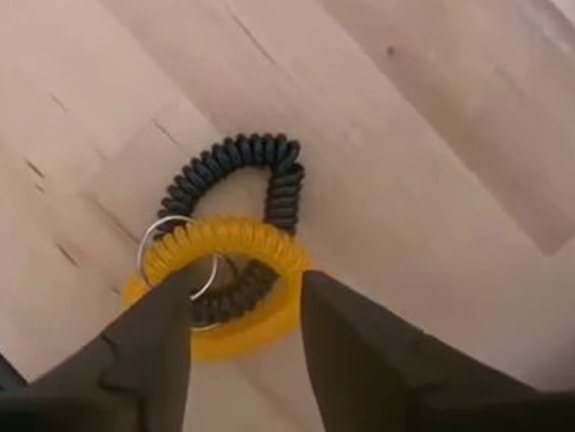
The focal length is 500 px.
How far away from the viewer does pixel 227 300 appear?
0.478 ft

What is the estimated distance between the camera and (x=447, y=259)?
0.160 metres

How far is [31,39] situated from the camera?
0.140m

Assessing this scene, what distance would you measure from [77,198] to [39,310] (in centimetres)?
4.0

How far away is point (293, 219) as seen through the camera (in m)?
0.148

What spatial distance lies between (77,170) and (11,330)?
0.195 ft

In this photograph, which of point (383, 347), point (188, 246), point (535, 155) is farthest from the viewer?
point (535, 155)

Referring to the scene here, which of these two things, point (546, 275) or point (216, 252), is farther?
point (546, 275)

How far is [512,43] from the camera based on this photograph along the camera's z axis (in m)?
0.151

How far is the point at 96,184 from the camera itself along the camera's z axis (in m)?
0.149

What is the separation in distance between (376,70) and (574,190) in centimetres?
6.6

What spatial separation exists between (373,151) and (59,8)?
4.06 inches

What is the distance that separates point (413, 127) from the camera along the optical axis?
0.153 m

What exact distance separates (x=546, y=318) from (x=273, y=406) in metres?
0.087

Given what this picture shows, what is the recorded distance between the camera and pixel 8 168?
0.479ft

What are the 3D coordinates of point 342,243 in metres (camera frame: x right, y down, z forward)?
(0.016, 0.008, 0.157)

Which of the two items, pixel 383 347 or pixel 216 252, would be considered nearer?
pixel 383 347

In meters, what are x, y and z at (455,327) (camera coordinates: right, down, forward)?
(0.050, 0.034, 0.163)

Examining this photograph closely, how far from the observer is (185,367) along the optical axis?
3.62 inches

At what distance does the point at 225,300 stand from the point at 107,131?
0.062m

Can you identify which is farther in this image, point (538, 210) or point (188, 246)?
point (538, 210)

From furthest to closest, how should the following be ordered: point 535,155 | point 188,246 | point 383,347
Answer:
point 535,155, point 188,246, point 383,347

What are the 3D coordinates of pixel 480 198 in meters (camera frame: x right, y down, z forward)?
(0.055, -0.005, 0.157)
